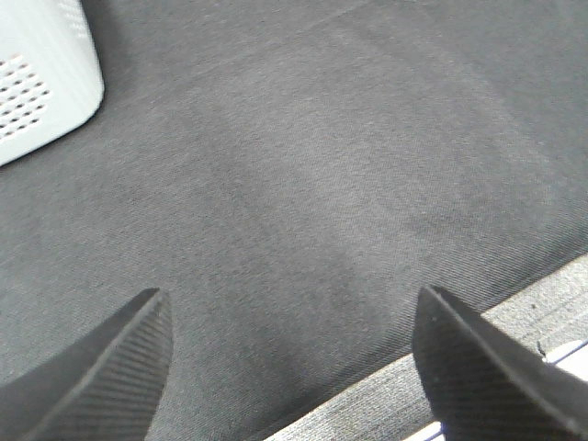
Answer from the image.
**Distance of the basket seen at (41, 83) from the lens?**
Somewhere near 33.8 centimeters.

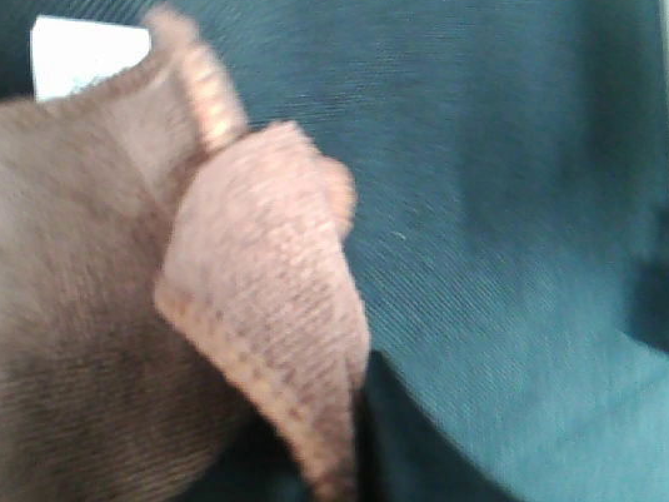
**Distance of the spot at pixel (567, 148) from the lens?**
Somewhere near 27.7 centimeters.

